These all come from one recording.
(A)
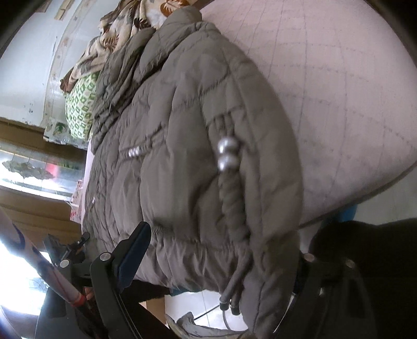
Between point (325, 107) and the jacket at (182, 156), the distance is 10 centimeters.
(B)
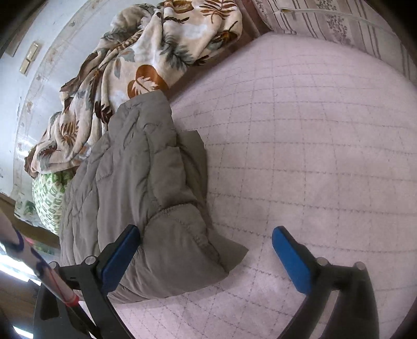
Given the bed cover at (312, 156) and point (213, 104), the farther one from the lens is point (213, 104).
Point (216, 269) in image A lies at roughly 8 centimeters from the camera.
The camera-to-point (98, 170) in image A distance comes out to 32 centimeters.
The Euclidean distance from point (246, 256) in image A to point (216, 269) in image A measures 2 centimeters.
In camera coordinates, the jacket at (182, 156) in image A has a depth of 10 centimeters.
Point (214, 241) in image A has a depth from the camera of 9 centimeters.
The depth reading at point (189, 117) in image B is 29 centimeters.
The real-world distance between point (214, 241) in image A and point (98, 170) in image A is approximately 35 centimeters.
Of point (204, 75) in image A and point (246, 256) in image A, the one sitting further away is point (204, 75) in image A.
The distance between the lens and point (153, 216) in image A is 12 centimeters.
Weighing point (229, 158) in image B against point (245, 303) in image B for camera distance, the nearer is point (245, 303) in image B.
